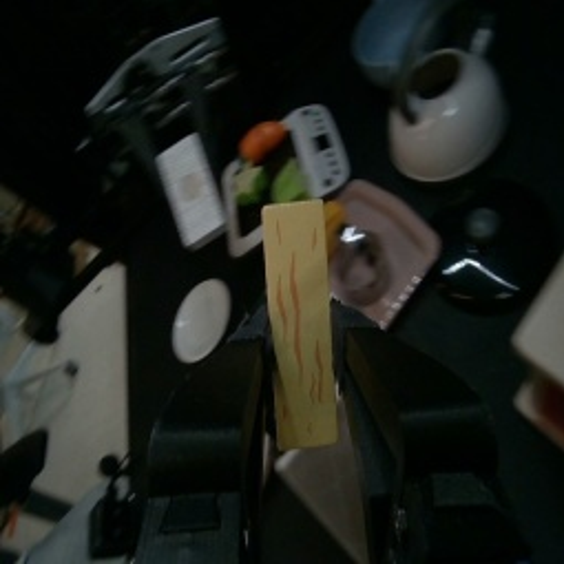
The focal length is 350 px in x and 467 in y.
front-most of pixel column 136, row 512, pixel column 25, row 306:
pixel column 136, row 512
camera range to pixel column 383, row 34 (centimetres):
50.5
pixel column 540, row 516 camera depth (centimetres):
24.0
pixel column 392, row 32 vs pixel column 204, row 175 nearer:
pixel column 204, row 175
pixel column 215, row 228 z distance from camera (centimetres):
31.0
